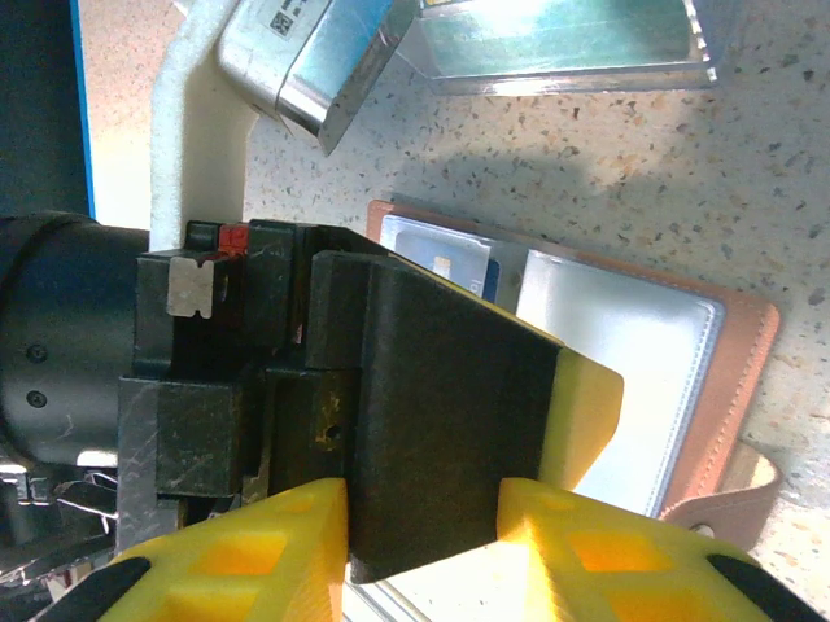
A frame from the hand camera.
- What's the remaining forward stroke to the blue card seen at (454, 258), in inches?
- 4.5 inches
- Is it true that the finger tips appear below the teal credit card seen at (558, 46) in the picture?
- Yes
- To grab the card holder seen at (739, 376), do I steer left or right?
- Right
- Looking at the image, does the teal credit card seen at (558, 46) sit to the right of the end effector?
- Yes
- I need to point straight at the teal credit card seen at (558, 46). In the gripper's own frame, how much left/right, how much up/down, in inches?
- Right 1.6 inches / up 3.1 inches
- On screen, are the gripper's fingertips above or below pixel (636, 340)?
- Below
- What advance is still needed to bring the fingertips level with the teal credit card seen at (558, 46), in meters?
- 0.104 meters
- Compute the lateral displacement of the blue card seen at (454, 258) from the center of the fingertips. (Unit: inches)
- Right 0.5 inches
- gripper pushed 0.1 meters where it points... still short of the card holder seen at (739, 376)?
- No
